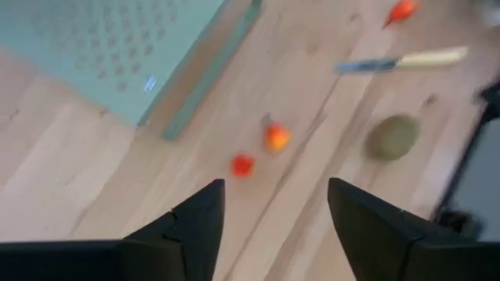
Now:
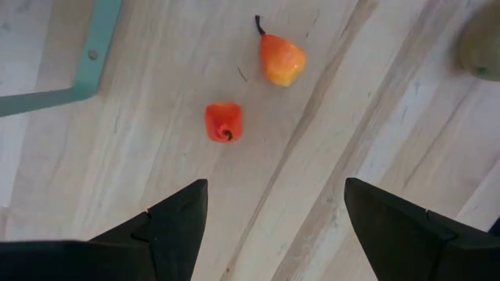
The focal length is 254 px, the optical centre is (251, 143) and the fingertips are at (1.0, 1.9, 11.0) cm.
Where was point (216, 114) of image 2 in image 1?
[241, 160]
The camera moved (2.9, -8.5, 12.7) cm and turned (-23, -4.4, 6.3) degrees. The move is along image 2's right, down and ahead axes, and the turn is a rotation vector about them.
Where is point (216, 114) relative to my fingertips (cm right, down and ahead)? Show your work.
Match in image 1: (241, 160)
Lens distortion: small
Corrected for the turn = (241, 160) rotated by (23, 4.4, -6.3) degrees = (257, 55)
Disparity in y = 55 - 114 = -59 px
Pixels from centre = 55 - 143 = -88 px
Depth = (focal length · move down - pixels from centre · move ahead) / disparity = (254 · (-8.5) - (-88) · 12.7) / (-59) = (-2159 - (-1117.6)) / (-59) = -1041.4 / (-59) = 17.7 cm
Right of the camera = (x - centre x) · depth / focal length = (216 - 251) · 17.7 / 254 = -2.4 cm
Down from the camera = (y - centre y) · depth / focal length = (114 - 143) · 17.7 / 254 = -2.0 cm
Offset = (right, down, depth) - fingertips = (-2.4, -2.0, 17.7) - (1.0, 1.9, 11.0) = (-3.4, -3.9, 6.7) cm
Between the fingers? no
